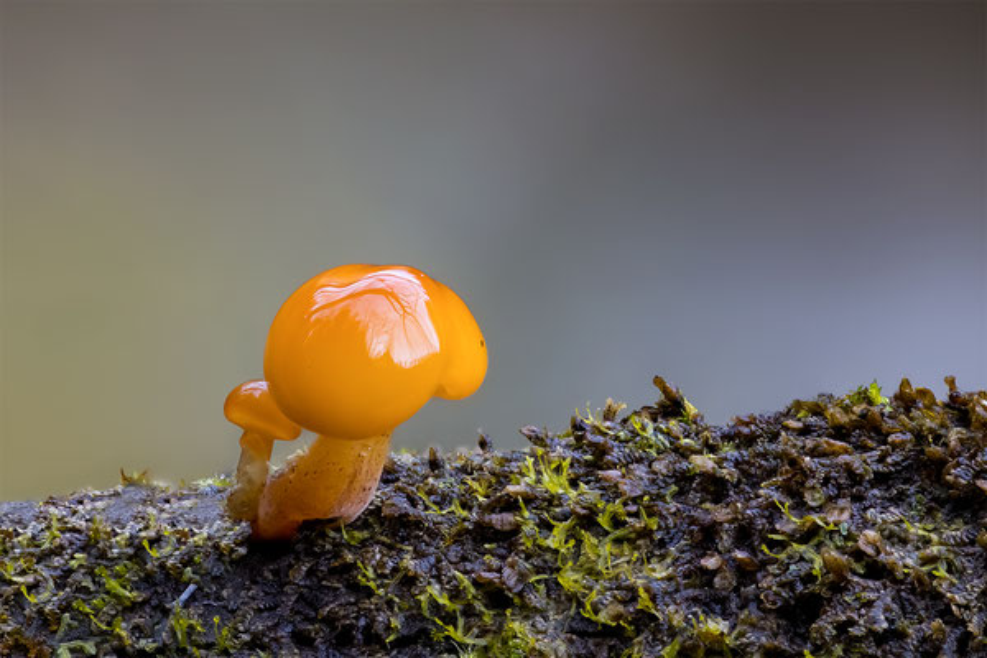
will need to grip the orange mushroom at [359, 380], how wide is it
Report lengths in centimeters. Just the number. Answer: 0.9
How long is the orange mushroom at [359, 380] please? Report lengths in centimeters. Just the number. Answer: 1.4
